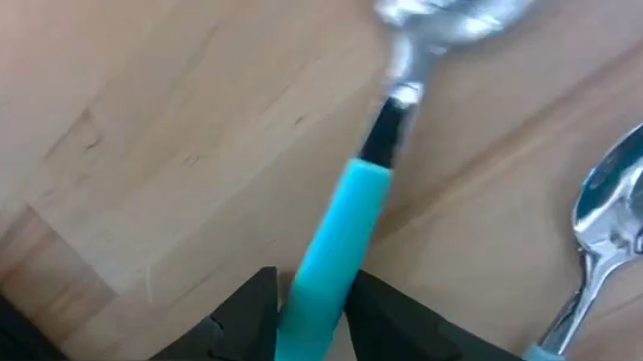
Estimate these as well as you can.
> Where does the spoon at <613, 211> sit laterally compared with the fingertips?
Right: 6.4 centimetres
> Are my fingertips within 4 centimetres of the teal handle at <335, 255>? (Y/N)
Y
